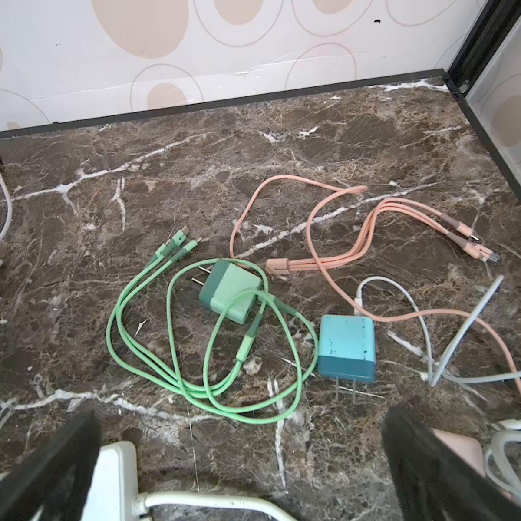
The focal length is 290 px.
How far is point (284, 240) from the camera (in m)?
0.303
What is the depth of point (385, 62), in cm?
41.2
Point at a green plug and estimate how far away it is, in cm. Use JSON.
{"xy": [232, 291], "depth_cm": 25.6}
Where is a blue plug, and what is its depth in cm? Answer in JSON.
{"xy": [347, 348], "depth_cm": 22.7}
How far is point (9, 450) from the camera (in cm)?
23.7
